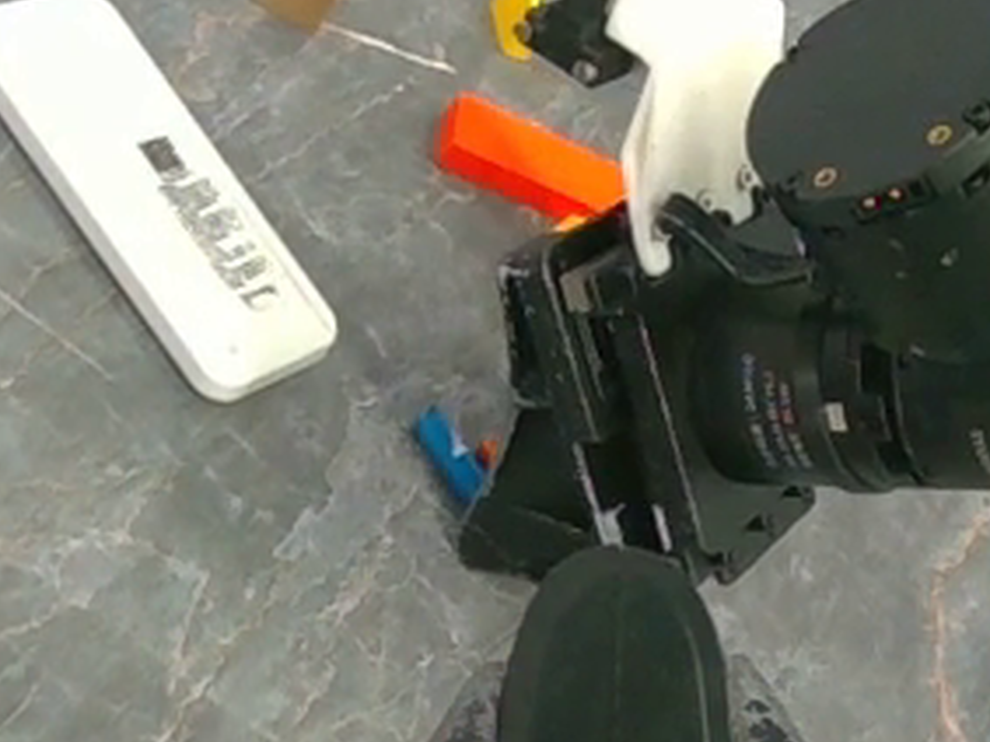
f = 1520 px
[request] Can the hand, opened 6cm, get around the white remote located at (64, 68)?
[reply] Yes.
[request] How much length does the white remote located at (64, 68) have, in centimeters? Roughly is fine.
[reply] Around 13cm.
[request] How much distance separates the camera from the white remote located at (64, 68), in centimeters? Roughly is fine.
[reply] Around 43cm.
